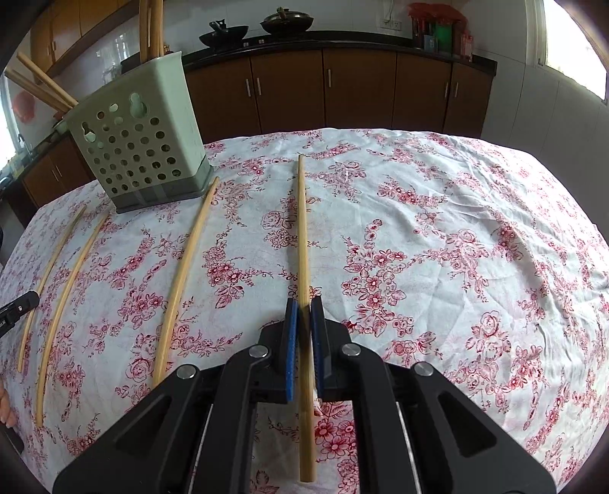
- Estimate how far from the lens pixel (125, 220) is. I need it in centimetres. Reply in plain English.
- Seen from the camera, pixel (125, 220) lies at a depth of 20.2 cm.
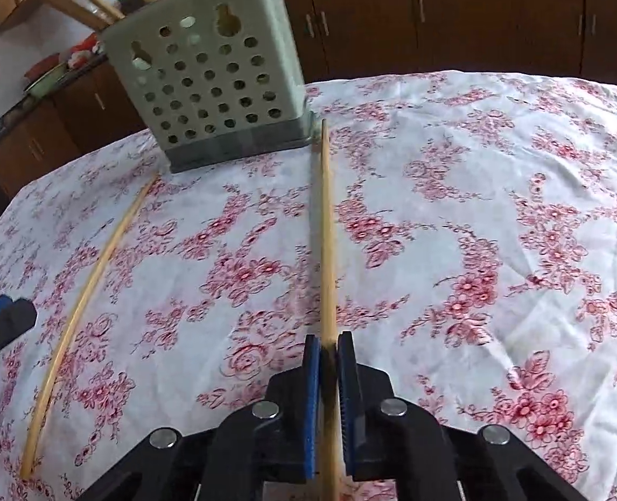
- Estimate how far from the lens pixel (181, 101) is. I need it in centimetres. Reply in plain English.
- Seen from the camera, pixel (181, 101) lies at a depth of 21.8 cm.
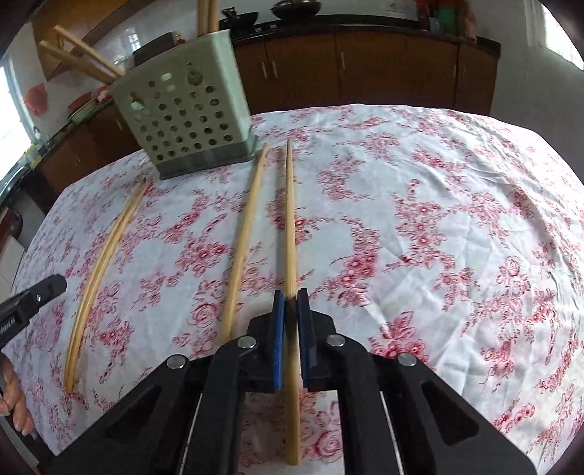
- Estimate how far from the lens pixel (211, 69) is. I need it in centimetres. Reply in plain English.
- Seen from the camera, pixel (211, 69) lies at a depth of 15.0 cm.
